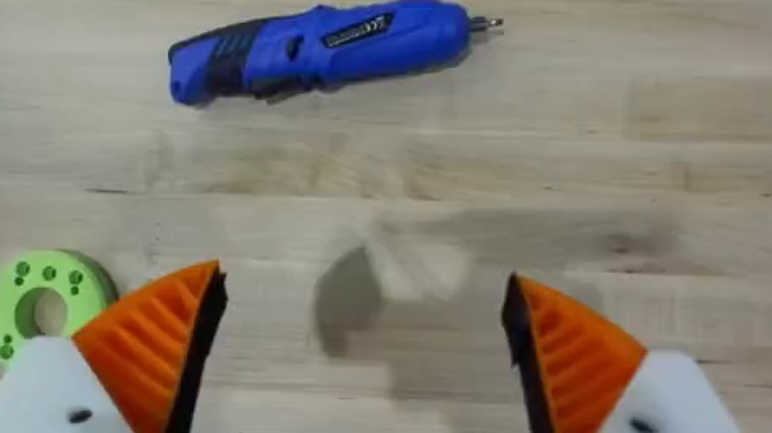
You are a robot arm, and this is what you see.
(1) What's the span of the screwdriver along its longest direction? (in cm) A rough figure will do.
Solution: 22
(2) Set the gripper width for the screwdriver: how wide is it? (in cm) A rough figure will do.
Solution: 5
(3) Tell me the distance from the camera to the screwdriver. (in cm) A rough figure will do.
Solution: 39
